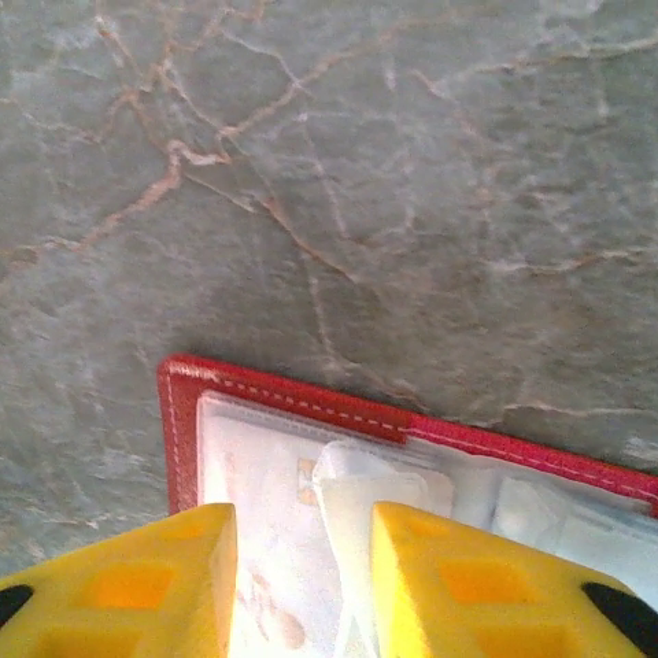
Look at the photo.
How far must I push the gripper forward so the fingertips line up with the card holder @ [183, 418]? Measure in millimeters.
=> 40 mm ahead.
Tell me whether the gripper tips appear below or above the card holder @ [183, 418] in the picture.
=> In the picture, the gripper tips are below the card holder @ [183, 418].
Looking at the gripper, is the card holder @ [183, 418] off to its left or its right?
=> Left, no doubt.
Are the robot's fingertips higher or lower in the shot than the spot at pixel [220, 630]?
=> The robot's fingertips are higher in the shot.
